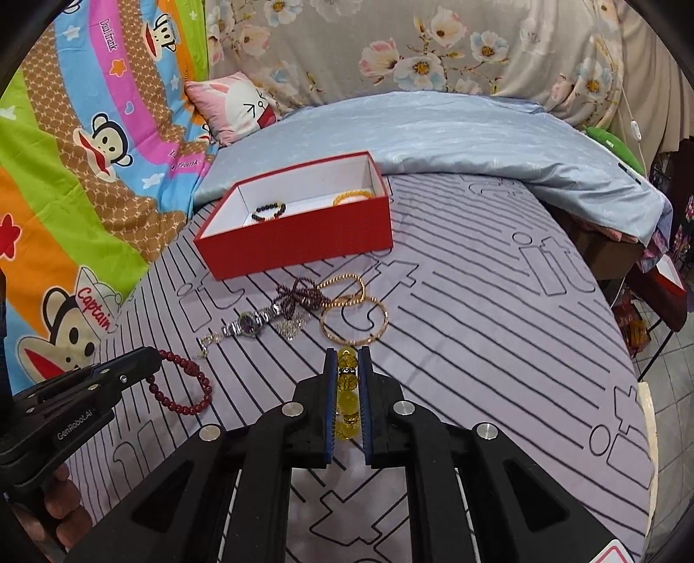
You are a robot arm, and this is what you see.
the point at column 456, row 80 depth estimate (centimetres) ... 82.1
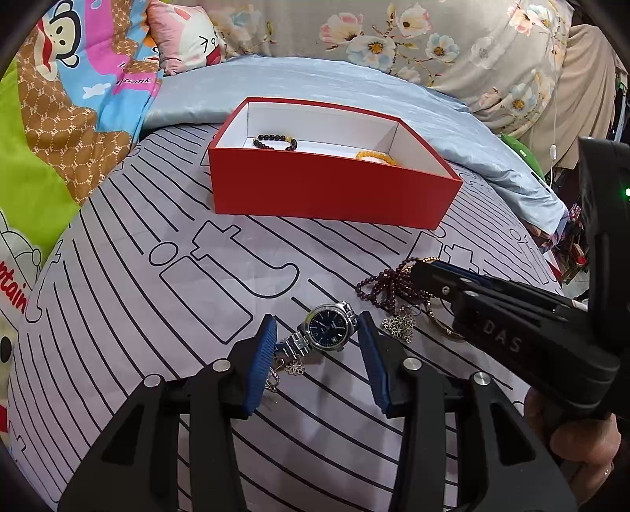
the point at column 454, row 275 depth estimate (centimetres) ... 12.6
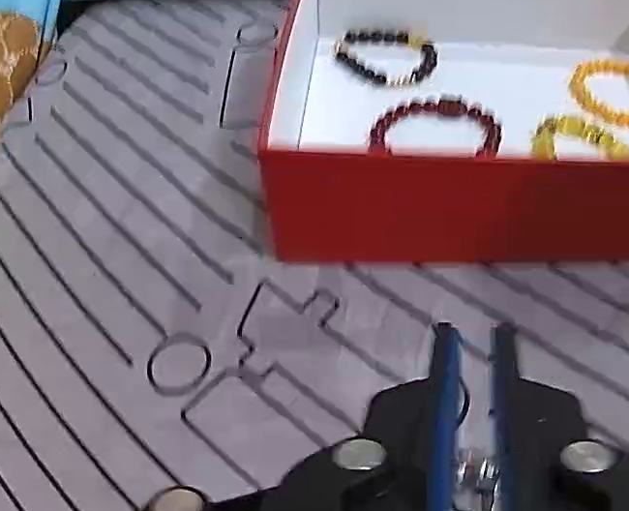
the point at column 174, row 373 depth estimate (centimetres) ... 22.7
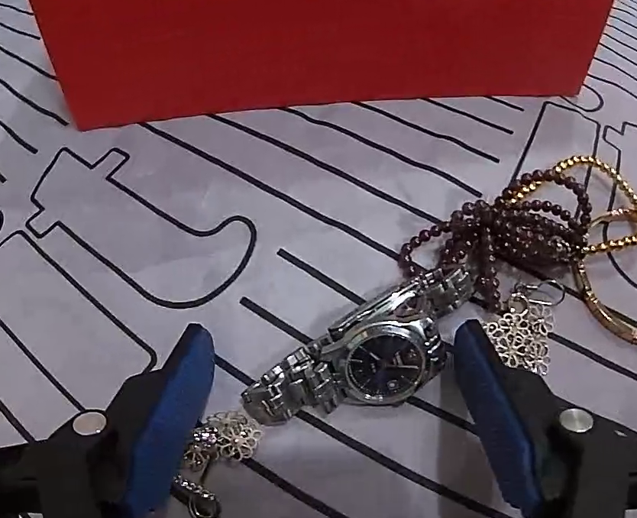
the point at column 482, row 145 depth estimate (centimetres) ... 16.8
